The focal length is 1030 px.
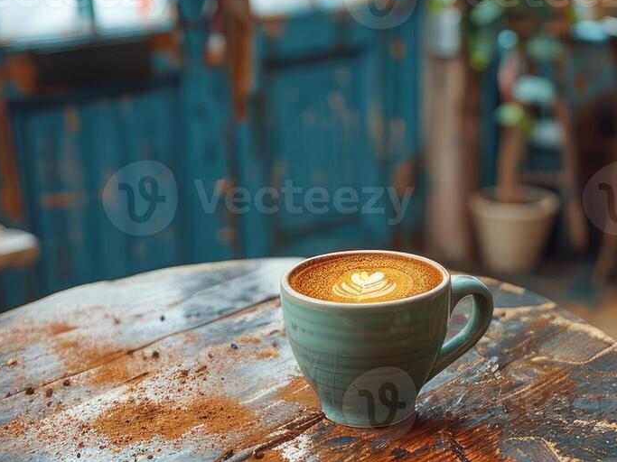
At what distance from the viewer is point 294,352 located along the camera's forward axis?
2.73 feet

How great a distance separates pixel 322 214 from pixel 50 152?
1.03 meters

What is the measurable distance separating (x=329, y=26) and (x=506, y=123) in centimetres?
70

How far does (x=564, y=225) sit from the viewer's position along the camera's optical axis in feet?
12.3

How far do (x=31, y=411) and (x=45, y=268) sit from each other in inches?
67.8

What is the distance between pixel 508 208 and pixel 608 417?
2686 millimetres

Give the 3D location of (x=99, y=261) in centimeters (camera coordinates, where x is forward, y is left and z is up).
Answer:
(269, 52, -8)

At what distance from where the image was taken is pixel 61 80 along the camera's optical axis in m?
2.52

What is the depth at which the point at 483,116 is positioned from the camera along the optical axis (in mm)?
3677

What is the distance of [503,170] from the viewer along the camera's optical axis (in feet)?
11.6

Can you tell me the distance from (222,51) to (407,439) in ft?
7.13

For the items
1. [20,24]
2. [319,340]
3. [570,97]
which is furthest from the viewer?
[570,97]

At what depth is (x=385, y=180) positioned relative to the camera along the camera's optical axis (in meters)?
3.52

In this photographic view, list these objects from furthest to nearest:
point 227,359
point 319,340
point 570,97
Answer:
point 570,97, point 227,359, point 319,340

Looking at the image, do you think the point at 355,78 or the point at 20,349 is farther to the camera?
the point at 355,78

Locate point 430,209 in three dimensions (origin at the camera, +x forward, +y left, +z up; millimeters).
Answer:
(3663, -438, 76)

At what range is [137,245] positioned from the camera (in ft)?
9.08

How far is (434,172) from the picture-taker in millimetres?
3597

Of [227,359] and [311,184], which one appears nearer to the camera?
[227,359]

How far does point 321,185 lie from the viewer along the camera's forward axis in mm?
3303

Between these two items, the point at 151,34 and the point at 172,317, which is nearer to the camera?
the point at 172,317

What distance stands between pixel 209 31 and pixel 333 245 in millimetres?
877

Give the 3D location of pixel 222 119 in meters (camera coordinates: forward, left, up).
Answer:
(2.92, 0.23, 0.31)
